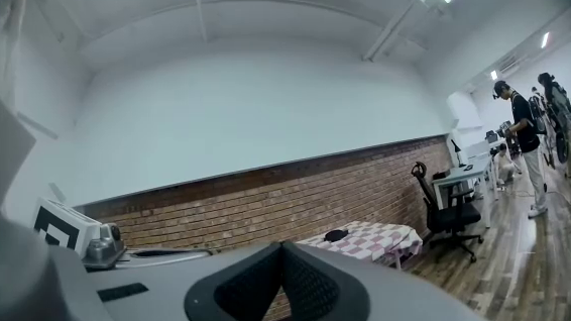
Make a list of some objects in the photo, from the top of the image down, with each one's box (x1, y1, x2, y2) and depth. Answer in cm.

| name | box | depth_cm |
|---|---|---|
| checkered tablecloth | [299, 221, 423, 265] | 72.4 |
| black round object | [324, 229, 349, 242] | 103.8 |

